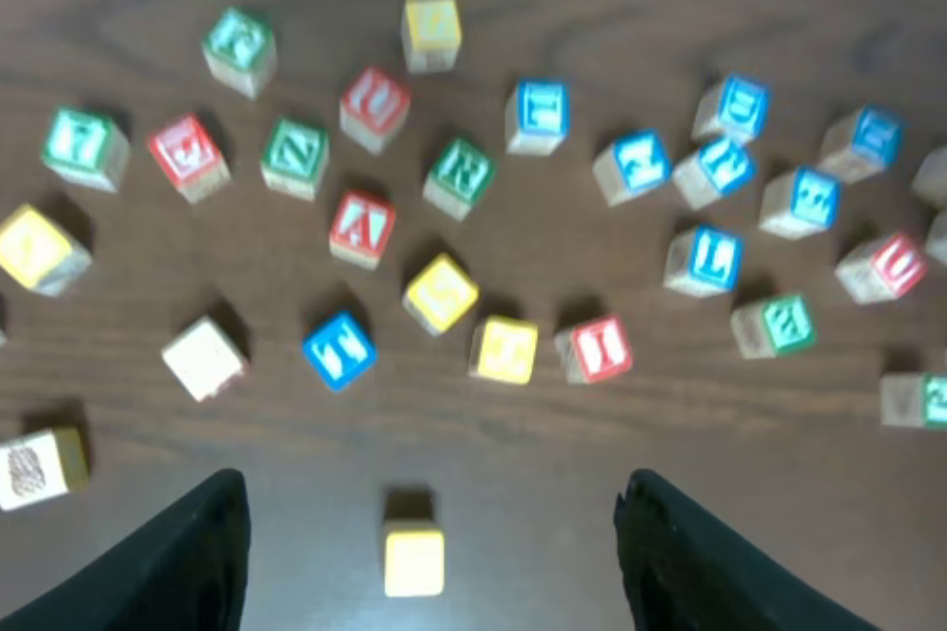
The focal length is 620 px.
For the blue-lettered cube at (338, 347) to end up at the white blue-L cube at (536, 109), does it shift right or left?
right
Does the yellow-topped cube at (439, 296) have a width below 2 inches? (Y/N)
Y
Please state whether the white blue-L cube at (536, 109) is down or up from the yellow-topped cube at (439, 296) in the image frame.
up
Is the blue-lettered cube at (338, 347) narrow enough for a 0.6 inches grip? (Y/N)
N
